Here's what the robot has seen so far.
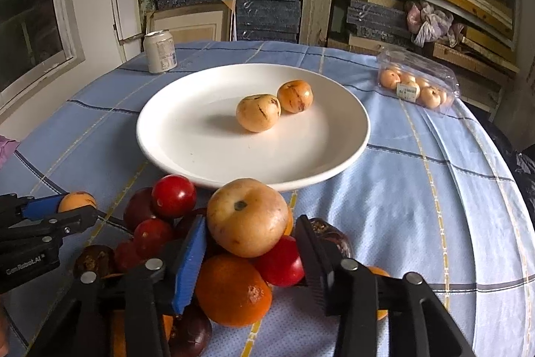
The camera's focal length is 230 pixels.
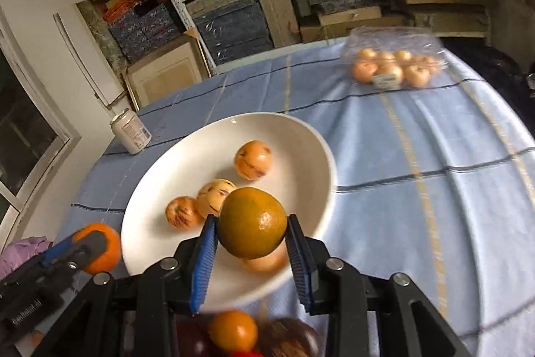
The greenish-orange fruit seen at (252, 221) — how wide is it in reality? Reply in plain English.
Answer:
It measures about 33 mm.
